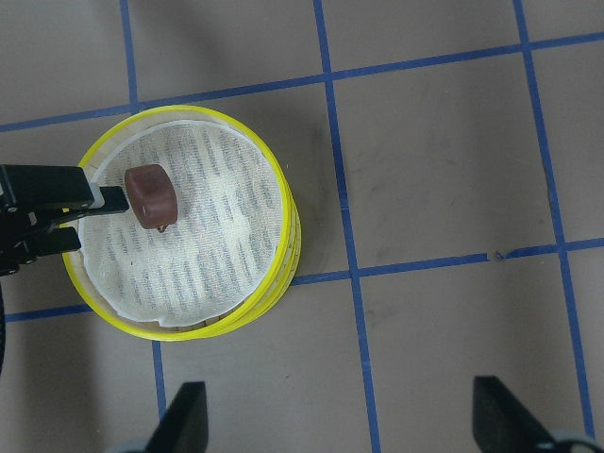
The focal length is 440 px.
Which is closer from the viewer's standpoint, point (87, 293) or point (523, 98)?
point (87, 293)

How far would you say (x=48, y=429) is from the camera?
52.2 cm

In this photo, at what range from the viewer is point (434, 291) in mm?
503

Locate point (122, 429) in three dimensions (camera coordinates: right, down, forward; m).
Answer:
(-0.220, 0.245, 0.516)

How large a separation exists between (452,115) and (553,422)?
36.6 cm

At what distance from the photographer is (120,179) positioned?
44.3 centimetres

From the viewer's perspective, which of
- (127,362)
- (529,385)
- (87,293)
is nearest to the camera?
(87,293)

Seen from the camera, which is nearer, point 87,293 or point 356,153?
point 87,293

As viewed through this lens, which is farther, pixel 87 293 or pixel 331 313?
pixel 331 313

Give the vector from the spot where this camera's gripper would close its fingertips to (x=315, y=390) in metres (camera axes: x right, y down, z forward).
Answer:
(-0.002, 0.133, 0.345)

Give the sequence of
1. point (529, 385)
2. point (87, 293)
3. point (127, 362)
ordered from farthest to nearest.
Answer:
point (127, 362) > point (529, 385) > point (87, 293)

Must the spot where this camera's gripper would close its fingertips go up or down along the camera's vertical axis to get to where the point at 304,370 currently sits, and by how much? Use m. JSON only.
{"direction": "down", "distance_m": 0.111}

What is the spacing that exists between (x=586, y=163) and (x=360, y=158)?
10.22 inches

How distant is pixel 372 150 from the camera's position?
0.517 metres

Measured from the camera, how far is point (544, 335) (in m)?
0.492

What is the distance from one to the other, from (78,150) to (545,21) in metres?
0.586

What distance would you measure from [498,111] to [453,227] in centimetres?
14.7

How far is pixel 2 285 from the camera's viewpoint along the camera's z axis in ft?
1.763

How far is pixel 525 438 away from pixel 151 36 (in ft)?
1.899

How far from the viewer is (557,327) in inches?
19.35

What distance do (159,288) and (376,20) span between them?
39.7 cm

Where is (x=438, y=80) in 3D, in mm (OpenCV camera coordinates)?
(155, -170, 517)

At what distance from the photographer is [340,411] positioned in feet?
1.644

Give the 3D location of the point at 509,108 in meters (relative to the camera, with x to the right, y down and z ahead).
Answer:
(0.236, -0.135, 0.510)

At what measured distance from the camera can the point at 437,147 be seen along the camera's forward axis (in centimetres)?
51.3

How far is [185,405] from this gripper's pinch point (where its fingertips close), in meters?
0.057

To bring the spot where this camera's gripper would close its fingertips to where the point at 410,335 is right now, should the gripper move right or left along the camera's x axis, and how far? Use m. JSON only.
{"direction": "right", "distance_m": 0.107}
